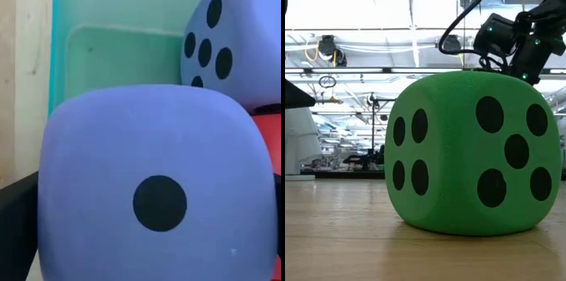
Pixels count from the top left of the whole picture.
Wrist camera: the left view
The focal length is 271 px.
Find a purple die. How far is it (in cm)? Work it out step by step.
Location: (160, 190)
Edges: (40, 183), (273, 183)
Size in the image = 273 - 40 = 233 px
Actual size ~ 7.3 cm
Depth = focal length * actual size / size in the image = 271 * 7.3 / 233 = 8.5 cm
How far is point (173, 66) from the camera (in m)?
0.208
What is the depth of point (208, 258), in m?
0.078
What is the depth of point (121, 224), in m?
0.077
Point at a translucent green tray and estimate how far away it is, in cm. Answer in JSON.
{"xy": [105, 58], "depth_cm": 19.5}
